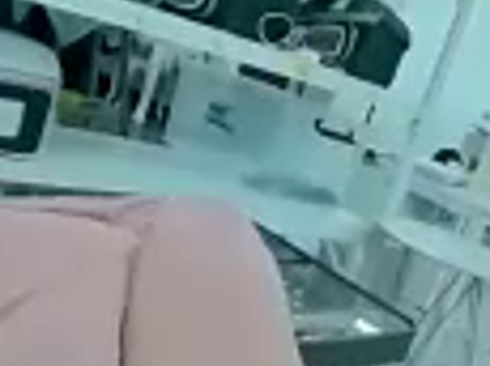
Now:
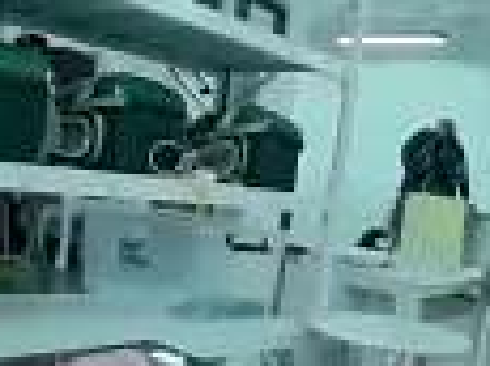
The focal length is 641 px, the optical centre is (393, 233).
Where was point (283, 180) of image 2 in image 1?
[381, 76]
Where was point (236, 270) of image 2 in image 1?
[315, 155]
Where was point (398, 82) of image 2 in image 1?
out of view
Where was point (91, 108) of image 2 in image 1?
out of view
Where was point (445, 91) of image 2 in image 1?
out of view
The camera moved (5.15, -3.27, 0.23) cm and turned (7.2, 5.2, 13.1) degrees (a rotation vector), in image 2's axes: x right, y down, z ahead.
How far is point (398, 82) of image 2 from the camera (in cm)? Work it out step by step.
Same point in image 1: out of view, so can't triangulate
Estimated depth ≈ 560.6 cm
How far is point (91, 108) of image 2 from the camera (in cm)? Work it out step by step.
Same point in image 1: out of view, so can't triangulate
Estimated depth ≈ 149.2 cm
